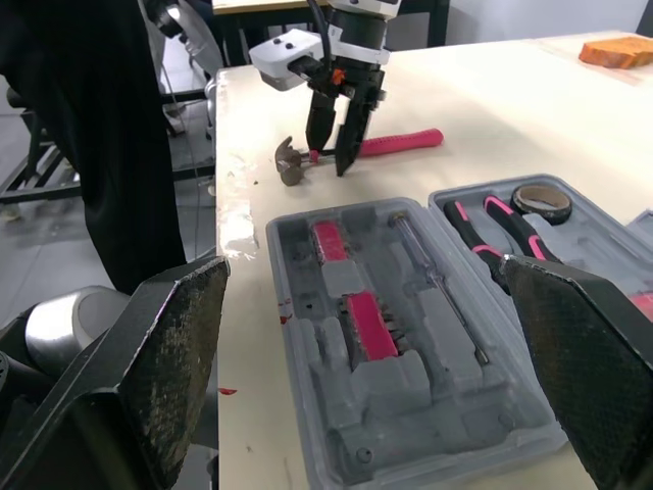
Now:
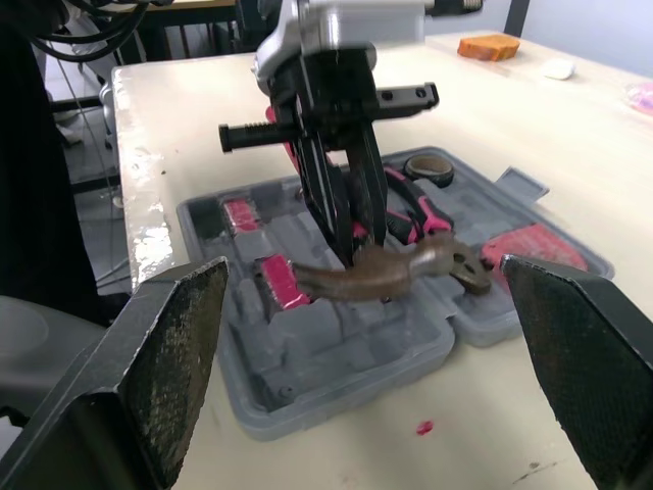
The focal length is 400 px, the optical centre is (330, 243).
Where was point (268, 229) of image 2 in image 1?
[358, 260]
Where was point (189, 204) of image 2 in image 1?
[278, 223]
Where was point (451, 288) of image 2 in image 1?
hidden
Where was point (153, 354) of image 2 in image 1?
on the gripper
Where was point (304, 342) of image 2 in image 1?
[388, 400]
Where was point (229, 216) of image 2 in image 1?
[317, 241]
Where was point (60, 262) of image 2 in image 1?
[157, 247]
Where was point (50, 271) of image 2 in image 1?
[148, 254]
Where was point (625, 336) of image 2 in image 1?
on the gripper
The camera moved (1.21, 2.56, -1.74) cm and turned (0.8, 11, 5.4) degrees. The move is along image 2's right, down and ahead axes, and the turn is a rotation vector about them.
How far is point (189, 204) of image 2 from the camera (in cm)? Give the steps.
Same point in image 1: (278, 223)
Lens distortion: small
With the camera's turn undone = (278, 223) rotated by (-0.8, -11, -5.4) degrees = (196, 237)
Parallax in y = 237 - 204 = 33 px
Pixels from centre = 237 - 243 = -6 px
Depth = (focal length × move down - pixels from centre × move ahead) / parallax = (400 × 2.56 - (-6) × (-1.74)) / 33 = (1024 - 10.44) / 33 = 1013.56 / 33 = 30.7 cm
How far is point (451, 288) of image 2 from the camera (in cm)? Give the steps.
Same point in image 1: hidden, so can't triangulate
Depth by eye ≈ 24.0 cm
